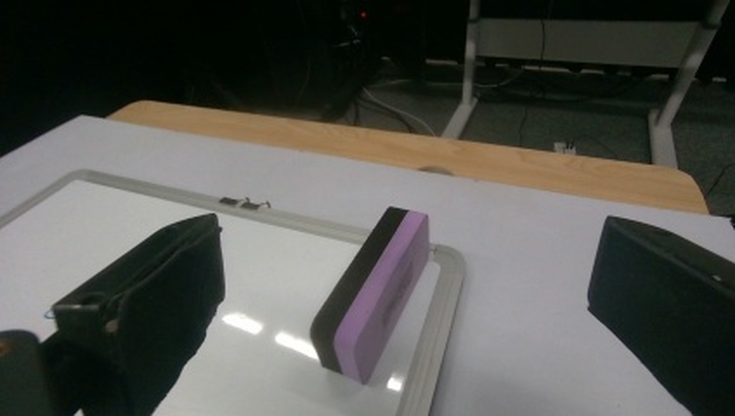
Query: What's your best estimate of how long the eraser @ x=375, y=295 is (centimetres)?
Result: 11.1
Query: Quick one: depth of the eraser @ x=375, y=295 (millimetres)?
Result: 210
